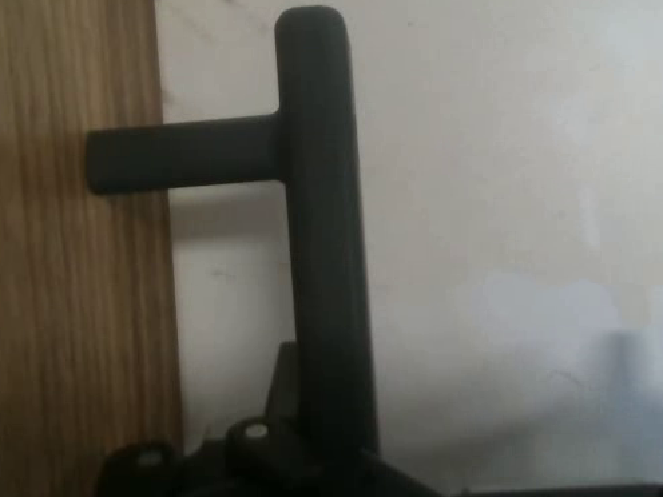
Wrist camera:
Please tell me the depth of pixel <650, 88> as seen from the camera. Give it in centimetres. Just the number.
21.7
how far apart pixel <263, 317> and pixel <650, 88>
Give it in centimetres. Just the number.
12.3
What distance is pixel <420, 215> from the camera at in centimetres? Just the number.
22.5
